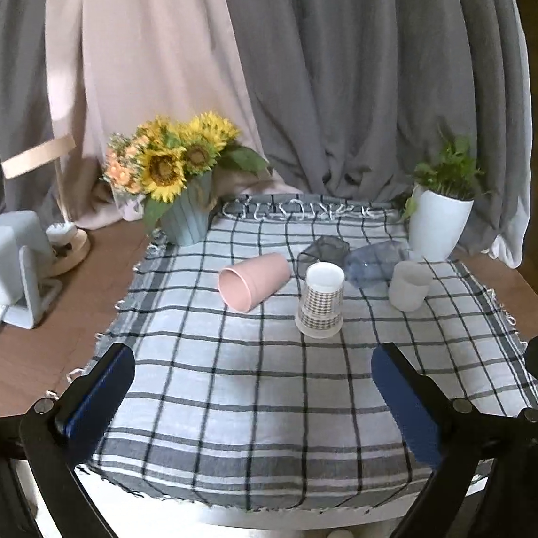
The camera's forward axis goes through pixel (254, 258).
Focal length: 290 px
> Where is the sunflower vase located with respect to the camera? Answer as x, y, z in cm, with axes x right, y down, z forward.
(-13.8, -8.4, 57.5)
